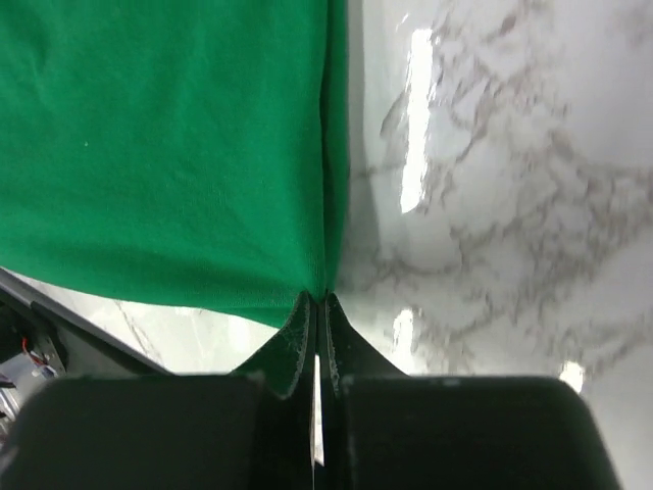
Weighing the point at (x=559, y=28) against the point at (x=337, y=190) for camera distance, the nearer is the point at (x=559, y=28).
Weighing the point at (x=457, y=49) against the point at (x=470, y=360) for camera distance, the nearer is the point at (x=457, y=49).
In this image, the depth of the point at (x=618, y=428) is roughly 119mm.
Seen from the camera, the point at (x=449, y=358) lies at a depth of 143mm.
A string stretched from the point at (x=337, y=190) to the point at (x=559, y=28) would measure 75mm.
